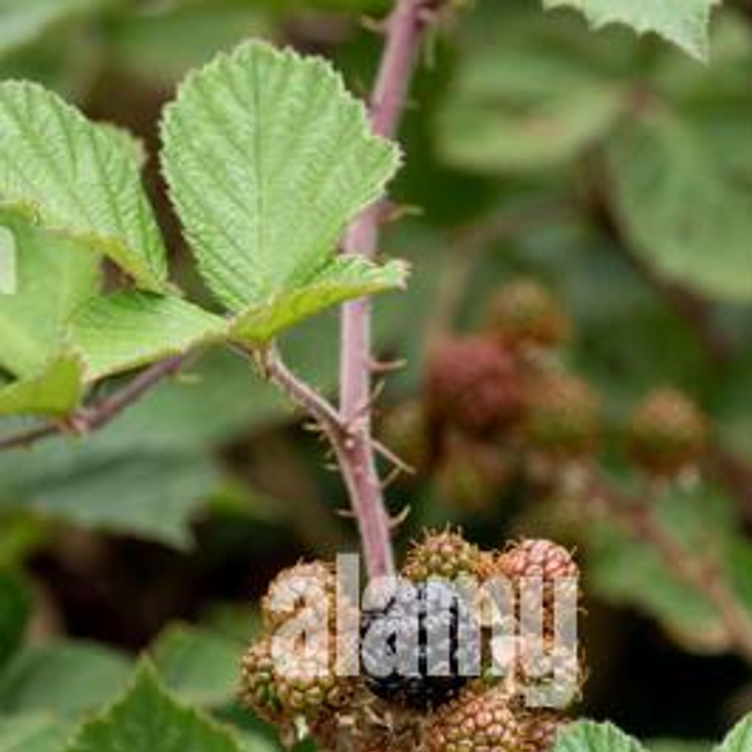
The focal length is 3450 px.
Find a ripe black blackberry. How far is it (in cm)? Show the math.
Location: (419, 645)
Endpoints: (400, 705), (442, 580)
Size in pixels = √((442 - 400)² + (705 - 580)²) = 132 px
Actual size ≈ 1.8 cm
Depth = focal length · actual size / size in pixels = 3450 · 1.8 / 132 = 47.0 cm
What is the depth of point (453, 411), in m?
0.72
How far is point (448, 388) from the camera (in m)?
0.72
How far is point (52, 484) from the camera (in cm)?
73.4
